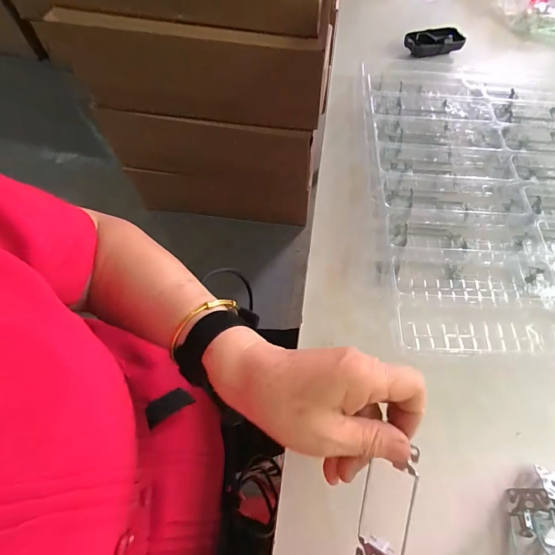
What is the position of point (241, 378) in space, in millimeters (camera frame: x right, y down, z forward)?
(-23, 69, 240)

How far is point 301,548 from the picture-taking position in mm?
279

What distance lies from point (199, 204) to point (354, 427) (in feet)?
3.906

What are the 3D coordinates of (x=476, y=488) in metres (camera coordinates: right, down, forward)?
(0.179, 0.189, 0.290)

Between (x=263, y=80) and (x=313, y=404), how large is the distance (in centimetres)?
85.5

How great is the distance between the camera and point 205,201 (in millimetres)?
1296

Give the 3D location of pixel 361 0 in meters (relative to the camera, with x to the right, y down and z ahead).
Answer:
(0.192, -0.620, 0.751)

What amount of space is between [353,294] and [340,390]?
0.583 feet

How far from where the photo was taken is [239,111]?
0.934 meters

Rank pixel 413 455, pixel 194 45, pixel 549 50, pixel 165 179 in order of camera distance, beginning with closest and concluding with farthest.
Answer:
1. pixel 413 455
2. pixel 549 50
3. pixel 194 45
4. pixel 165 179

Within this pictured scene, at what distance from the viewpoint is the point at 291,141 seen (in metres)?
1.016

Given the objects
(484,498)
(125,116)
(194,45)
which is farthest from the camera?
(125,116)

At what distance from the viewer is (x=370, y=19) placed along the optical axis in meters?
0.756

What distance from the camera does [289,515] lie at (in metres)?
0.290

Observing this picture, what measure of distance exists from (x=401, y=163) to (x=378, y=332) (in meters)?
0.232

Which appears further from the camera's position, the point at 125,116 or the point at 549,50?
the point at 125,116

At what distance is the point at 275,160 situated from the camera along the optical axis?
1.099 metres

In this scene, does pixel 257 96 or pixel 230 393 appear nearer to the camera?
pixel 230 393

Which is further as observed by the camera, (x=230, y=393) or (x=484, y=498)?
(x=484, y=498)

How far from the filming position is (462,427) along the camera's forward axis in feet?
1.020

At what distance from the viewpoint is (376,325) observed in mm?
345

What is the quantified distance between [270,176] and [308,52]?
427 mm

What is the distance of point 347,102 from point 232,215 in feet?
2.707
